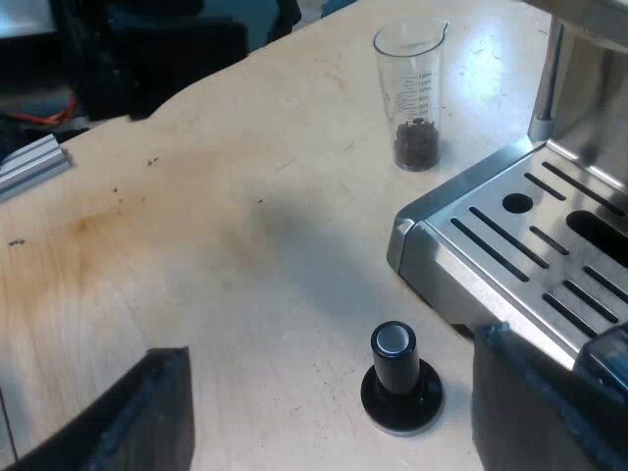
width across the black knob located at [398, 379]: 5 cm
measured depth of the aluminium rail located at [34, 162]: 60 cm
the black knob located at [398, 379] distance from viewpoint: 34 cm
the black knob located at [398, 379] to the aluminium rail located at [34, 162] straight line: 44 cm
